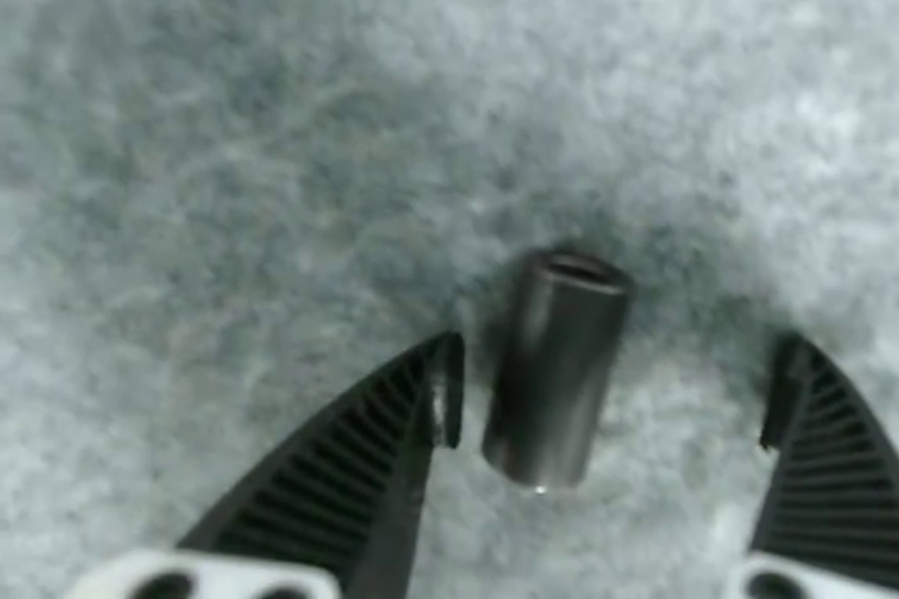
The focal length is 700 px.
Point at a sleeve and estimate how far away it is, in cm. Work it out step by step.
Position in the image: (555, 373)
Edge pixels: (502, 355), (607, 384)
Size in the image = √((607 - 502)² + (384 - 355)²) = 109 px
Real size ≈ 1.9 cm
Distance from the camera = focal length × real size / size in the image = 700 × 1.9 / 109 = 12.2 cm
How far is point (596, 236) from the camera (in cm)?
12.7
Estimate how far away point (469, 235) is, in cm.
12.9
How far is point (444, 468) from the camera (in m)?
0.142
